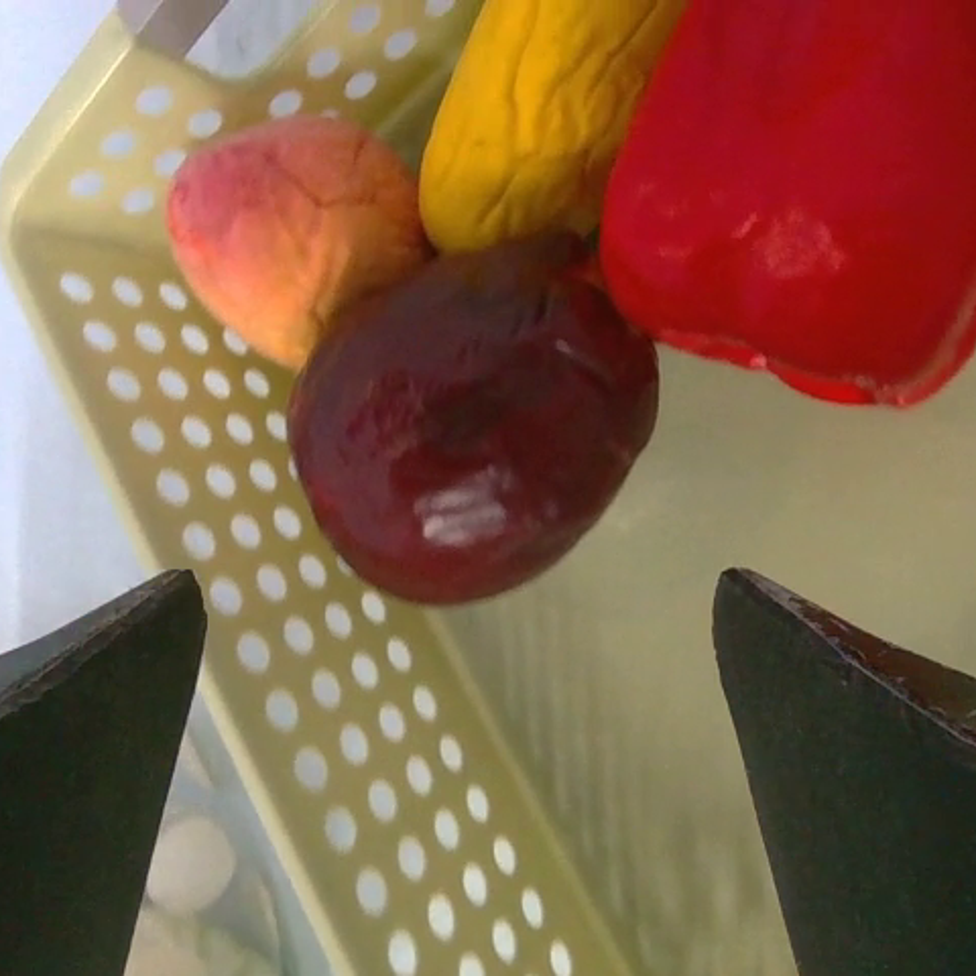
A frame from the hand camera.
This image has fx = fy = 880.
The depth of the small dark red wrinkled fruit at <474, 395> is 17.3 cm.
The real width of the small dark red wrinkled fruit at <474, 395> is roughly 7.9 cm.
